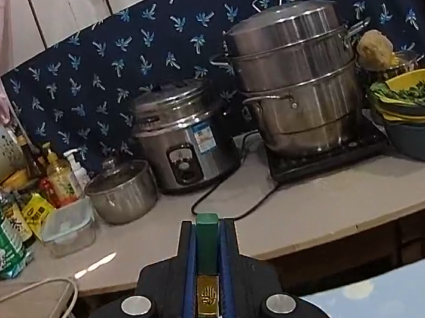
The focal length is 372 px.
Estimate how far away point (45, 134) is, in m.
1.27
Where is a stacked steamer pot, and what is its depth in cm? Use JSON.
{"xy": [293, 84], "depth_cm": 75.3}
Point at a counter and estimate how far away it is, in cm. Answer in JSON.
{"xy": [326, 204], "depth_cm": 70.0}
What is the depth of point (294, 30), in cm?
71.0
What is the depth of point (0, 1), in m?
1.13
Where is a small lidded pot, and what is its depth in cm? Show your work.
Position in the image: (123, 190)
Endpoints: (92, 204), (152, 174)
Apparent size = sqrt((152 - 92)^2 + (204 - 174)^2) = 67 px
Actual size: about 18.0 cm
Distance from the camera = focal length * actual size / apparent size = 372 * 18.0 / 67 = 99.9 cm
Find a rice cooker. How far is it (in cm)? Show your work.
Position in the image: (184, 139)
Endpoints: (144, 151), (220, 123)
Apparent size = sqrt((220 - 144)^2 + (151 - 123)^2) = 81 px
Actual size: about 20.9 cm
Distance from the camera = focal length * actual size / apparent size = 372 * 20.9 / 81 = 96.0 cm
